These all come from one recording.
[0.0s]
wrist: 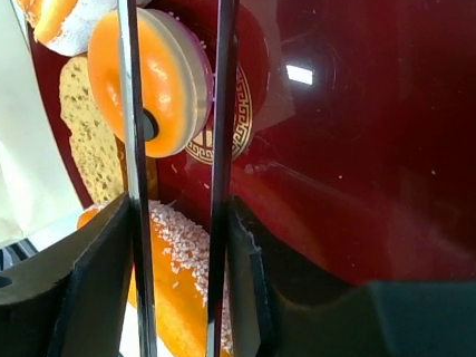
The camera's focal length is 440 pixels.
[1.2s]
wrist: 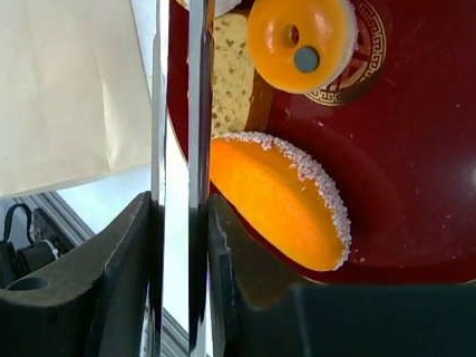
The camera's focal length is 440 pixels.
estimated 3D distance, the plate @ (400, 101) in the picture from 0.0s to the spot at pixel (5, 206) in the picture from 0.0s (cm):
31.1
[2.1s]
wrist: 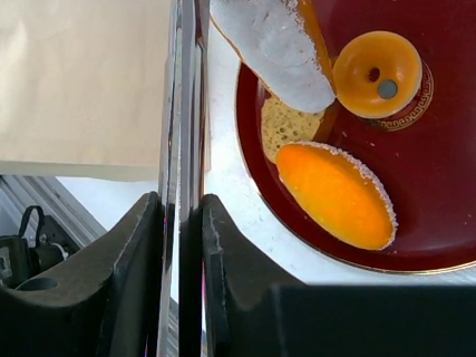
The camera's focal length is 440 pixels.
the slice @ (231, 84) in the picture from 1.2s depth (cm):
30.8
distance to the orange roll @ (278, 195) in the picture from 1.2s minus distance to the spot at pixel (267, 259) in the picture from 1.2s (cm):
17.4
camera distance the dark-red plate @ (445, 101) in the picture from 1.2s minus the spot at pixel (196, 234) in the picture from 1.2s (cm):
11.4
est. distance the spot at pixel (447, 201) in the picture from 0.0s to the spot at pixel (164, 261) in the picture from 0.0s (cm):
12.8
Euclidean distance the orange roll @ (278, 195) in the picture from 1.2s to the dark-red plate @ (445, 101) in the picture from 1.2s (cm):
10.3
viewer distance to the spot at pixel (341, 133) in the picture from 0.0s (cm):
16.1
